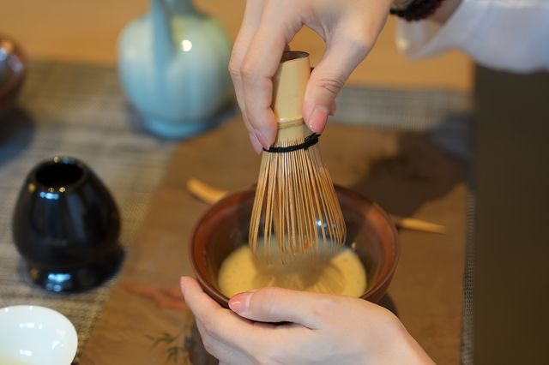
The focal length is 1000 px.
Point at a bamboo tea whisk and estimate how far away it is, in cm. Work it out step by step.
Position in the image: (295, 180)
Edges: (288, 51), (297, 255)
Span in pixels = sqrt((297 - 288)^2 + (255 - 51)^2) = 204 px
Physical span ≈ 11.1 cm
Depth = focal length * physical span / span in pixels = 1000 * 11.1 / 204 = 54.4 cm
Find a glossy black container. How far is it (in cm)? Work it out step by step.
Position in the image: (66, 227)
Edges: (52, 158), (80, 289)
Span in pixels = sqrt((80 - 52)^2 + (289 - 158)^2) = 134 px
Physical span ≈ 7.8 cm
Depth = focal length * physical span / span in pixels = 1000 * 7.8 / 134 = 58.2 cm
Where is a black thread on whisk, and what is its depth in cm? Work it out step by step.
Position in the image: (296, 147)
Edges: (263, 150), (319, 136)
Span in pixels = sqrt((319 - 263)^2 + (150 - 136)^2) = 58 px
Physical span ≈ 3.0 cm
Depth = focal length * physical span / span in pixels = 1000 * 3.0 / 58 = 51.7 cm
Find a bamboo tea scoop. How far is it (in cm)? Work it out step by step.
Position in the image: (218, 194)
Edges: (187, 188), (444, 230)
Span in pixels = sqrt((444 - 187)^2 + (230 - 188)^2) = 260 px
Physical span ≈ 17.5 cm
Depth = focal length * physical span / span in pixels = 1000 * 17.5 / 260 = 67.3 cm
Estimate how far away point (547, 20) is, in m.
0.660
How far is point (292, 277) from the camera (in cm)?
56.9
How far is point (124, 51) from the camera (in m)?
0.710
